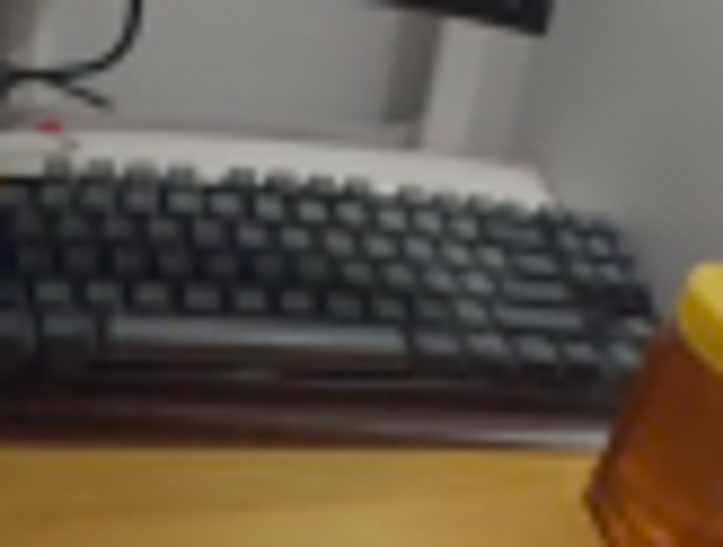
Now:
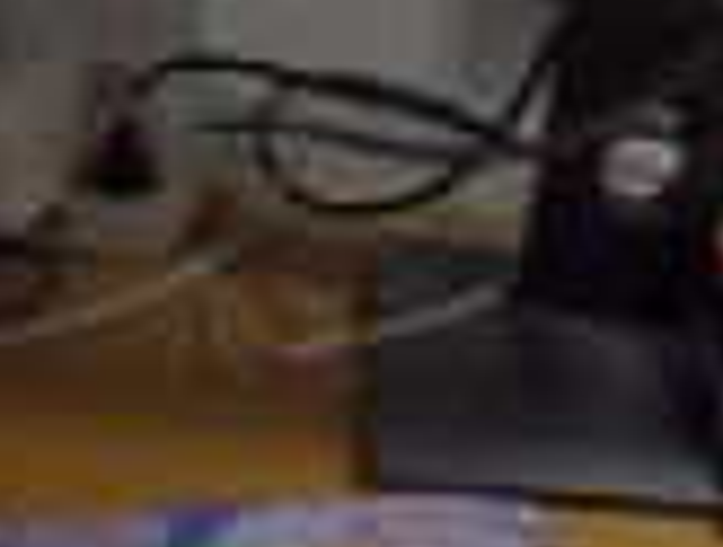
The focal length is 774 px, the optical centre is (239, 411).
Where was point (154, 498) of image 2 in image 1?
out of view
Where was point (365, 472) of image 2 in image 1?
out of view
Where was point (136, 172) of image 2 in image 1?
out of view
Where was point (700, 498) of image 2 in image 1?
out of view
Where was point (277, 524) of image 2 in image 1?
out of view
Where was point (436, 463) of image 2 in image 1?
out of view
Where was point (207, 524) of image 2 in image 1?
out of view
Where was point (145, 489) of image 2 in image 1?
out of view
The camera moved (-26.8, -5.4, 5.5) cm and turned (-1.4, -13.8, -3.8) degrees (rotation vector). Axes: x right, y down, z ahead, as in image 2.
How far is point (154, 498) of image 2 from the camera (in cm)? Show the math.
Match in image 1: out of view, so can't triangulate
Depth by eye: about 28.1 cm
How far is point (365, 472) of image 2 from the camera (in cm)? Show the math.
Match in image 1: out of view, so can't triangulate
Depth by eye: about 29.4 cm
